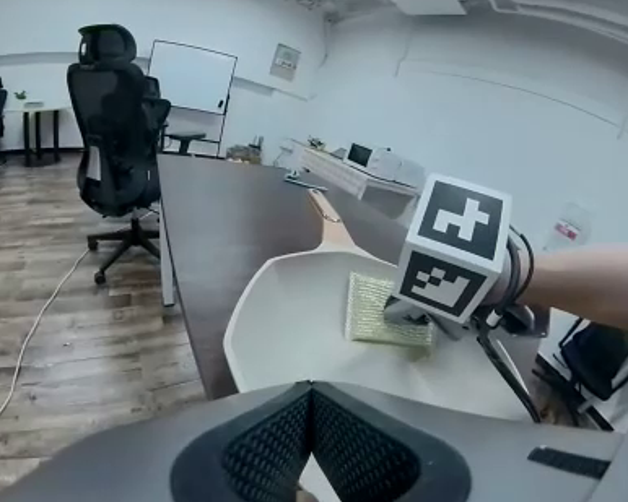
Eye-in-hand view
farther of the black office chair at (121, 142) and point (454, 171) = point (454, 171)
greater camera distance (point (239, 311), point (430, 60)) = point (430, 60)
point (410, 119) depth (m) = 2.9
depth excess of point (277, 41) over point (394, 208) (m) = 0.6
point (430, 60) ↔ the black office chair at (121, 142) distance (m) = 3.5
